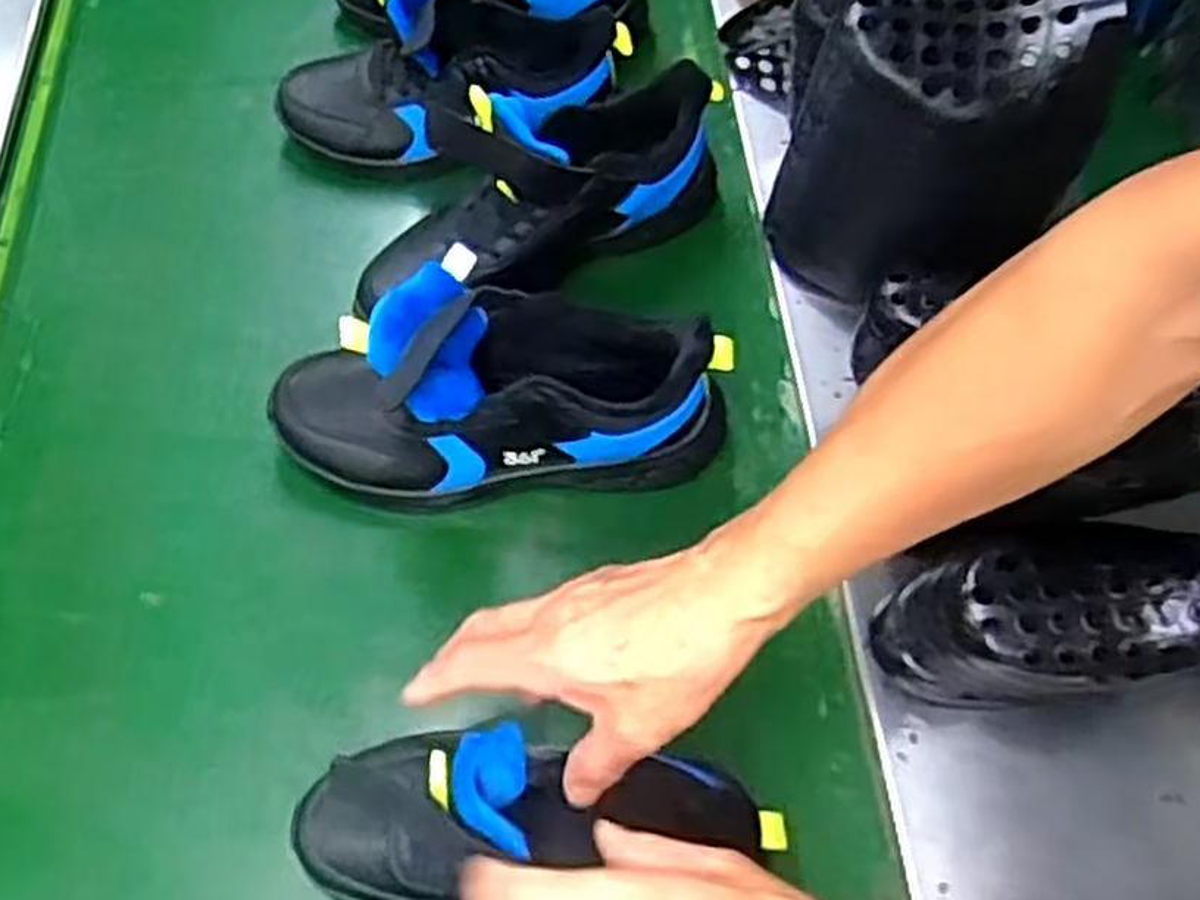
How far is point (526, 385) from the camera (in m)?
0.612
